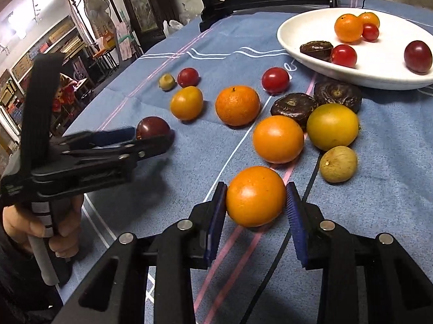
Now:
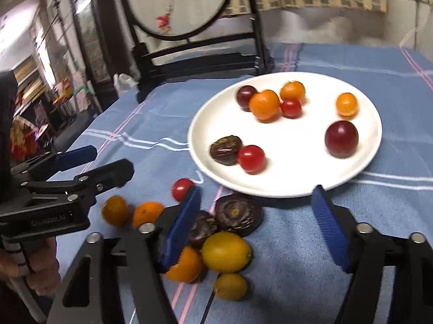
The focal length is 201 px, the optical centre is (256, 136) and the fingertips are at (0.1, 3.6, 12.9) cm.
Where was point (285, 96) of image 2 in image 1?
[364, 22]
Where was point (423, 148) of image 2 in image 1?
out of view
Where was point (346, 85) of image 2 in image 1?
[415, 26]
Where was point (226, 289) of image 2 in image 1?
[340, 159]
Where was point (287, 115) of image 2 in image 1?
[367, 38]
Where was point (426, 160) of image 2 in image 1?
out of view
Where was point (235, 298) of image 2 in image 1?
[344, 174]
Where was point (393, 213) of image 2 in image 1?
out of view
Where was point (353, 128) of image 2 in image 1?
[428, 50]
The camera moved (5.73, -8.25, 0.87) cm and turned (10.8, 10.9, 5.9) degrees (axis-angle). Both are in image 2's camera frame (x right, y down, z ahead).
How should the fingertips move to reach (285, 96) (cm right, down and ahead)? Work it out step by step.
In image 1: (364, 22)
Lens distortion: too large to triangulate
Depth by eye ≈ 29.7 cm
Right of the camera ≈ 4.4 cm
Down from the camera ≈ -6.1 cm
Offset = (right, down, depth) - fingertips = (4.4, -6.1, 29.7) - (0.1, 3.6, 12.9) = (4.3, -9.7, 16.8) cm
Between the fingers? no
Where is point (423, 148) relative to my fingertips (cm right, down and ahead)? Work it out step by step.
In image 1: out of view, so can't triangulate
Depth by eye ≈ 20.2 cm
Right of the camera ≈ 22.6 cm
Down from the camera ≈ 1.6 cm
Offset = (right, down, depth) - fingertips = (22.6, 1.6, 20.2) - (0.1, 3.6, 12.9) = (22.5, -2.0, 7.3) cm
Between the fingers? no
